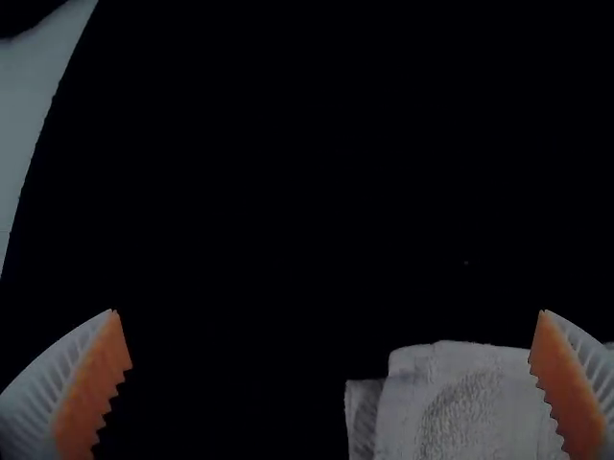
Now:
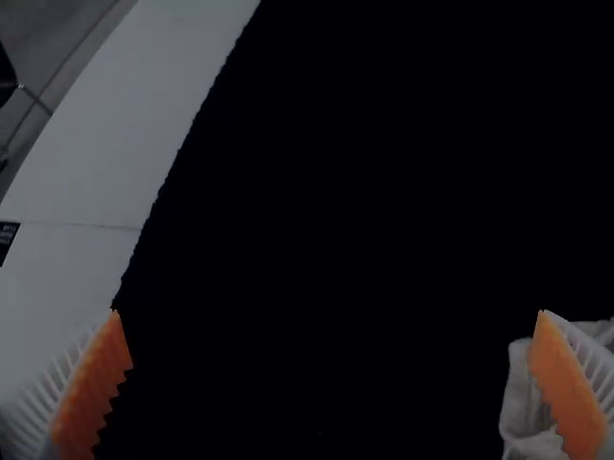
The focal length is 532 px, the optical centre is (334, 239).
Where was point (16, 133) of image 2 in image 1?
out of view
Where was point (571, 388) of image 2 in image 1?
on the gripper
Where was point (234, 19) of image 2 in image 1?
[54, 74]
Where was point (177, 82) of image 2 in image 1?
[9, 156]
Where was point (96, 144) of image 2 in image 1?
out of view
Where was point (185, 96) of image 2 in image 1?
[15, 169]
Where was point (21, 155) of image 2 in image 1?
out of view
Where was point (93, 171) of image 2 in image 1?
out of view
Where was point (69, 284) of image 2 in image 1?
out of view
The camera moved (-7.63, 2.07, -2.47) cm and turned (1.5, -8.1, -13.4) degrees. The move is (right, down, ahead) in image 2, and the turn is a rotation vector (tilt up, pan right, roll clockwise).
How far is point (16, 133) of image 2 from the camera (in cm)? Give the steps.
Same point in image 1: out of view, so can't triangulate
Depth by eye ≈ 173.7 cm
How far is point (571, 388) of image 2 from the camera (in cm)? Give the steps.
Same point in image 1: it moves with the camera, so can't triangulate
Depth by eye ≈ 10.0 cm
